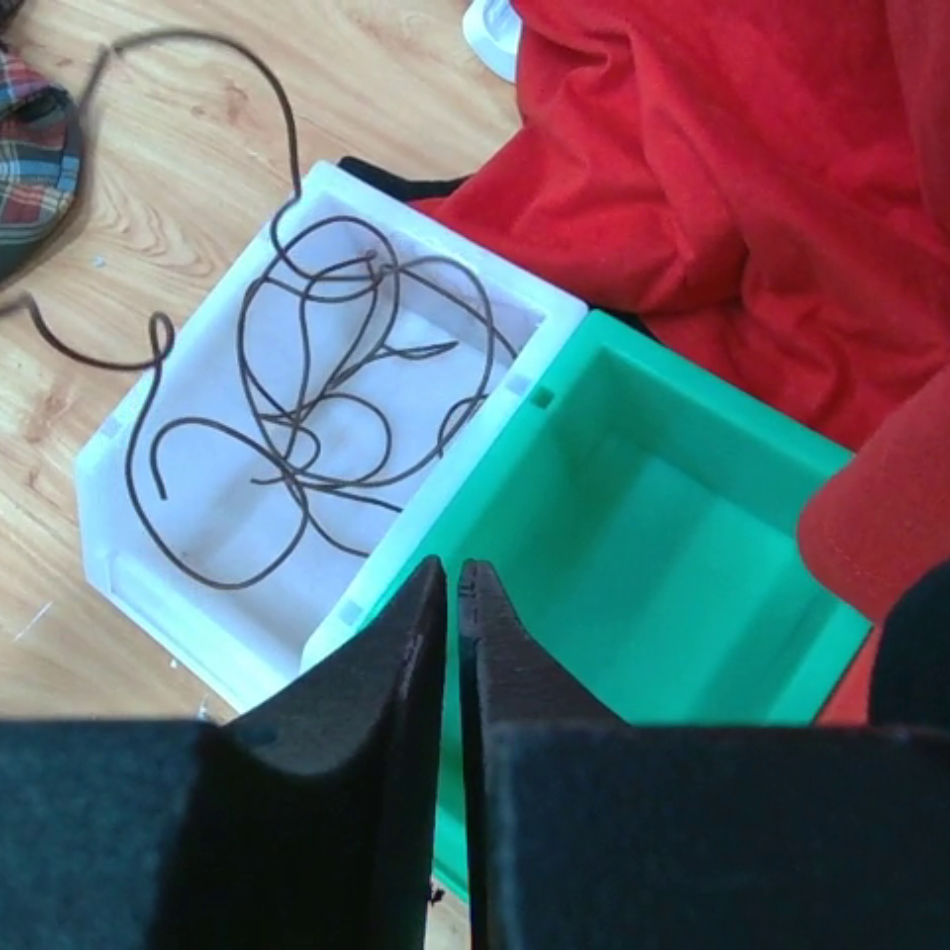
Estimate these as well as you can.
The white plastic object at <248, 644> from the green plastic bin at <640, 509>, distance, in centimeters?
15.5 centimetres
